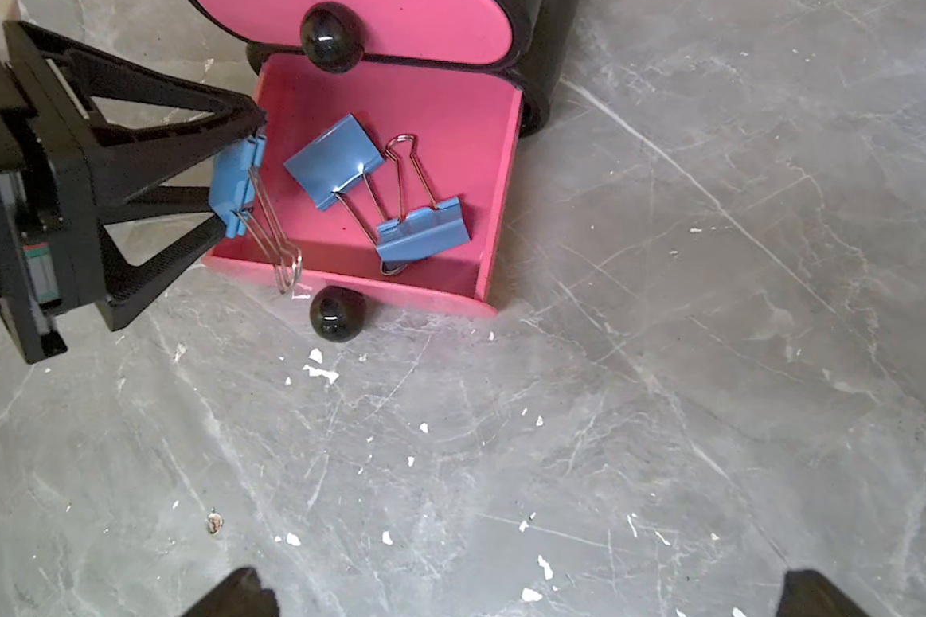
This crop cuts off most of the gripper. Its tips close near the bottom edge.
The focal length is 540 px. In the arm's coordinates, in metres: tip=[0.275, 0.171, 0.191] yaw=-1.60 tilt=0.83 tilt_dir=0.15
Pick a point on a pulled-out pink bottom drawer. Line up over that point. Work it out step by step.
Pulled-out pink bottom drawer: at (502, 176)
Going straight down, the gripper lands at: (590, 534)
Gap right in the image ≈ -0.037 m
Gap up in the image ≈ 0.167 m
Image right, in the arm's axes = (cos(yaw), sin(yaw)) = (cos(-1.60), sin(-1.60)) = (-0.029, -1.000)
Image up, in the arm's axes = (-sin(yaw), cos(yaw)) = (1.000, -0.029)
Move = gap right * image right + gap up * image up = -0.037 * (-0.029, -1.000) + 0.167 * (1.000, -0.029) = (0.168, 0.032) m
Goal = tip + move = (0.275, 0.171) + (0.168, 0.032) = (0.443, 0.203) m
Length of the move = sqrt(0.168^2 + 0.032^2) = 0.171 m
Lined up before moving (within 0.02 m)? 0.171 >= 0.02, so no
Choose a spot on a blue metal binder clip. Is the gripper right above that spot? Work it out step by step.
Blue metal binder clip: at (234, 187)
Going straight down, the gripper lands at: (590, 534)
Gap right in the image ≈ -0.149 m
Gap up in the image ≈ 0.139 m
Image right, in the arm's axes = (cos(yaw), sin(yaw)) = (cos(-1.60), sin(-1.60)) = (-0.029, -1.000)
Image up, in the arm's axes = (-sin(yaw), cos(yaw)) = (1.000, -0.029)
Move = gap right * image right + gap up * image up = -0.149 * (-0.029, -1.000) + 0.139 * (1.000, -0.029) = (0.143, 0.145) m
Goal = tip + move = (0.275, 0.171) + (0.143, 0.145) = (0.418, 0.316) m
Length of the move = sqrt(0.143^2 + 0.145^2) = 0.204 m
Lined up (within 0.02 m)? 0.204 >= 0.02, so no
